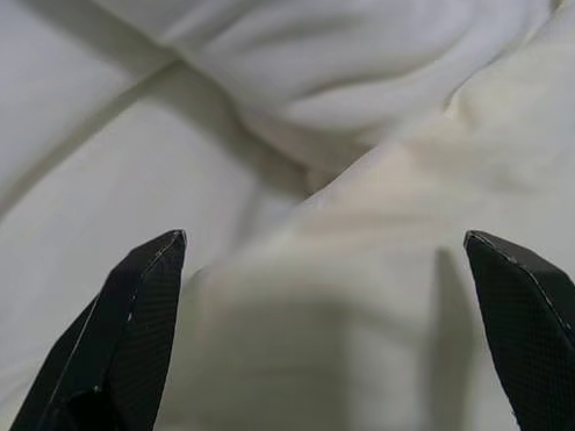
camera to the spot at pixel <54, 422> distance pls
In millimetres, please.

approx. 64 millimetres

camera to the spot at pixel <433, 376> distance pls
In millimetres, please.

approx. 124 millimetres

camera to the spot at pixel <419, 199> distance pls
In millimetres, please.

approx. 141 millimetres

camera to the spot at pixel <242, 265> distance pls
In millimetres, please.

approx. 135 millimetres

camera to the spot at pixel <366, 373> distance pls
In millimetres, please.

approx. 124 millimetres

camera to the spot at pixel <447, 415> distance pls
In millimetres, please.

approx. 122 millimetres

